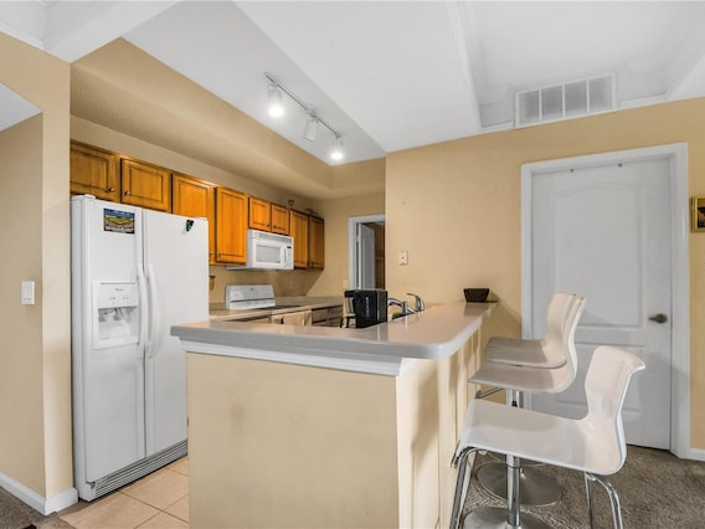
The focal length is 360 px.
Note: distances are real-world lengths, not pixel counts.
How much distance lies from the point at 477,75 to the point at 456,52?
88 centimetres

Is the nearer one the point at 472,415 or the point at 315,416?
the point at 315,416

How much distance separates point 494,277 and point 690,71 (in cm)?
169

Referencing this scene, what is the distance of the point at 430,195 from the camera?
10.5ft

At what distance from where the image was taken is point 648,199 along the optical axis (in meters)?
2.61

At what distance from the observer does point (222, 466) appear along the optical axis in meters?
1.32

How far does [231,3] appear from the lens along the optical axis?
5.96ft

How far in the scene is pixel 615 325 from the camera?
269 centimetres

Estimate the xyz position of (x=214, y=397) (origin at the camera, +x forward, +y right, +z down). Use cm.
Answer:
(134, -52, 50)

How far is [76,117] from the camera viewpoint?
2.53 meters

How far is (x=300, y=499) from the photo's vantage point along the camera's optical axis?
45.9 inches

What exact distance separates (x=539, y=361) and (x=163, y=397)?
89.3 inches

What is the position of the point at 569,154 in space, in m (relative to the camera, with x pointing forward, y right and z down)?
(2.75, 1.62, -0.82)

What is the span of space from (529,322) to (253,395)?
2324 millimetres

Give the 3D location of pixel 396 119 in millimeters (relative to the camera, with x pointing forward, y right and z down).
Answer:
(2706, 326, -1075)

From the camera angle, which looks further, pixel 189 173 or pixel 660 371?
pixel 189 173

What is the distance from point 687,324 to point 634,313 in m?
0.28

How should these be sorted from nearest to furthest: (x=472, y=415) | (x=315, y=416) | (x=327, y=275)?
(x=315, y=416)
(x=472, y=415)
(x=327, y=275)

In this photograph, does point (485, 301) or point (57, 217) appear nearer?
point (57, 217)

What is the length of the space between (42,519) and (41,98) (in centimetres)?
216

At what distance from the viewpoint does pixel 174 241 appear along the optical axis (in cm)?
245

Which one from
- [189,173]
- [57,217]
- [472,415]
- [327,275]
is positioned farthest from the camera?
[327,275]

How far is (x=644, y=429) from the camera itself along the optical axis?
102 inches
